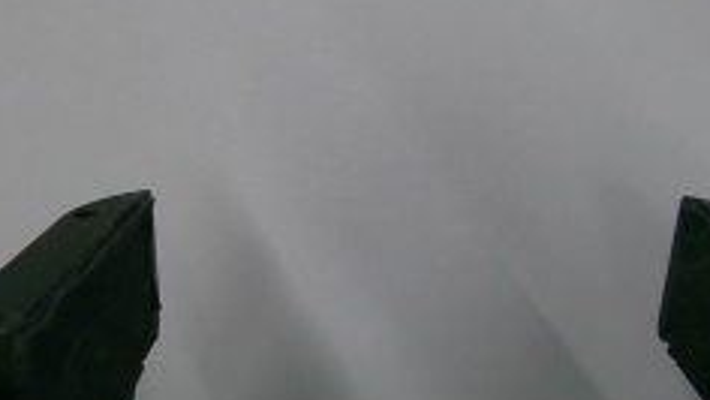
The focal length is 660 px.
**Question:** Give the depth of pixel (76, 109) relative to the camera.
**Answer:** 15.5 centimetres.

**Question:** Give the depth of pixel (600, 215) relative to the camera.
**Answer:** 13.8 centimetres.

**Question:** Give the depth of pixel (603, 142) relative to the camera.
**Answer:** 14.5 centimetres.

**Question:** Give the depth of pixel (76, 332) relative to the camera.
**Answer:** 7.0 centimetres.

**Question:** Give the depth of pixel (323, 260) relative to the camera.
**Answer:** 13.6 centimetres.

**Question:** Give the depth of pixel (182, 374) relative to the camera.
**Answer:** 12.7 centimetres.

